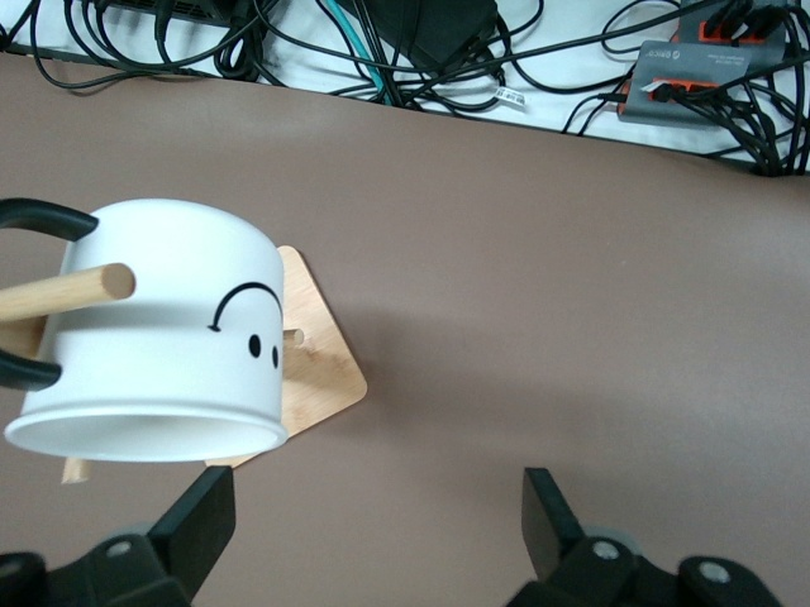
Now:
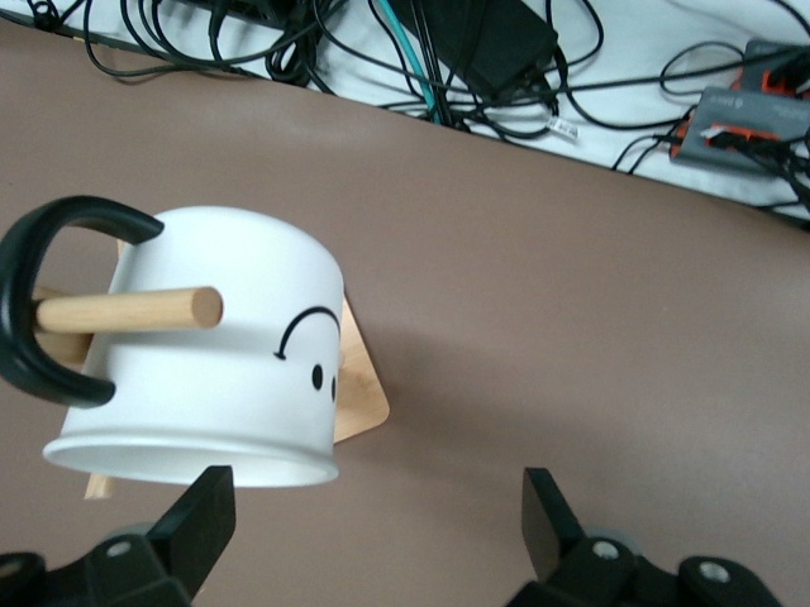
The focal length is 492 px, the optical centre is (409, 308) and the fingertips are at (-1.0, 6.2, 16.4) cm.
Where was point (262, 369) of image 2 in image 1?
[199, 341]
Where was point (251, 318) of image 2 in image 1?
[183, 296]
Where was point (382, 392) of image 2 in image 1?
[358, 370]
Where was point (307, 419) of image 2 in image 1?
[247, 383]
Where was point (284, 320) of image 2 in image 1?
[216, 296]
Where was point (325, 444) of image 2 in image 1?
[269, 406]
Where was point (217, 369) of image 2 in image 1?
[154, 344]
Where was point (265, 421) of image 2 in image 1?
[204, 387]
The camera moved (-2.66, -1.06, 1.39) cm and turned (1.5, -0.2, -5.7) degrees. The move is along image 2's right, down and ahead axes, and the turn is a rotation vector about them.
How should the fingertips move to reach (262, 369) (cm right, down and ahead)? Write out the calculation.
Same point in image 1: (199, 341)
Lens distortion: small
With the camera's turn undone = (199, 341) rotated by (-1.5, 0.2, 5.7) degrees = (198, 333)
Shift in x = 198 - 262 = -64 px
Pixels from centre = 198 - 409 = -211 px
Depth = (focal length * move right - pixels from centre * move ahead) / shift = (492 * (-2.66) - (-211) * 1.39) / (-64) = (-1308.72 - (-293.29)) / (-64) = -1015.43 / (-64) = 15.9 cm
Right of the camera = (x - centre x) * depth / focal length = (262 - 409) * 15.9 / 492 = -4.8 cm
Down from the camera = (y - centre y) * depth / focal length = (369 - 308) * 15.9 / 492 = 2.0 cm
Offset = (right, down, depth) - fingertips = (-4.8, 2.0, 15.9) - (-1.0, 6.2, 16.4) = (-3.8, -4.2, -0.5) cm
Between the fingers? no
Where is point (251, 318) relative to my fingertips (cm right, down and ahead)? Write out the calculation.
Same point in image 1: (183, 296)
Lens distortion: small
With the camera's turn undone = (183, 296) rotated by (-1.5, 0.2, 5.7) degrees = (187, 287)
Shift in x = 187 - 251 = -64 px
Pixels from centre = 187 - 409 = -222 px
Depth = (focal length * move right - pixels from centre * move ahead) / shift = (492 * (-2.66) - (-222) * 1.39) / (-64) = (-1308.72 - (-308.58)) / (-64) = -1000.14 / (-64) = 15.6 cm
Right of the camera = (x - centre x) * depth / focal length = (251 - 409) * 15.6 / 492 = -5.0 cm
Down from the camera = (y - centre y) * depth / focal length = (318 - 308) * 15.6 / 492 = 0.3 cm
Offset = (right, down, depth) - fingertips = (-5.0, 0.3, 15.6) - (-1.0, 6.2, 16.4) = (-4.0, -5.9, -0.8) cm
Between the fingers? no
